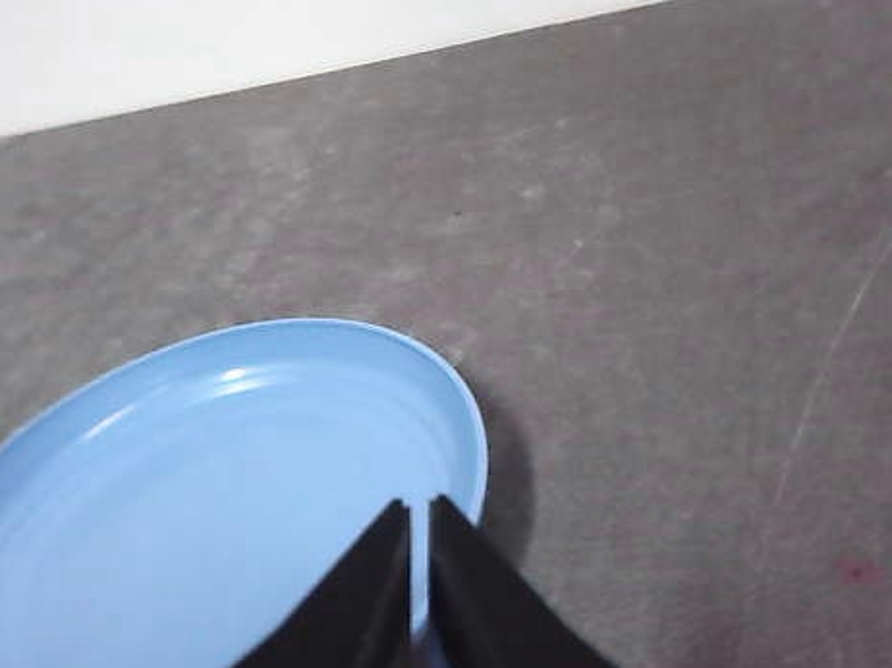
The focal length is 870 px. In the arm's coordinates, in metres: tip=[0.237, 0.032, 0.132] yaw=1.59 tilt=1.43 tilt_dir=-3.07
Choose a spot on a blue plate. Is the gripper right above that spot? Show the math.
Blue plate: at (170, 555)
Going straight down, the gripper lands: below the image
Gap right in the image ≈ -0.121 m
Gap up in the image ≈ 0.127 m
Image right, in the arm's axes = (cos(yaw), sin(yaw)) = (cos(1.59), sin(1.59)) = (-0.019, 1.000)
Image up, in the arm's axes = (-sin(yaw), cos(yaw)) = (-1.000, -0.019)
Move = gap right × image right + gap up × image up = -0.121 × (-0.019, 1.000) + 0.127 × (-1.000, -0.019) = (-0.125, -0.123) m
Goal = tip + move = (0.237, 0.032) + (-0.125, -0.123) = (0.112, -0.091) m
Distance to move = √((-0.125)² + (-0.123)²) = 0.175 m
Lined up (within 0.02 m)? 0.175 ≥ 0.02, so no
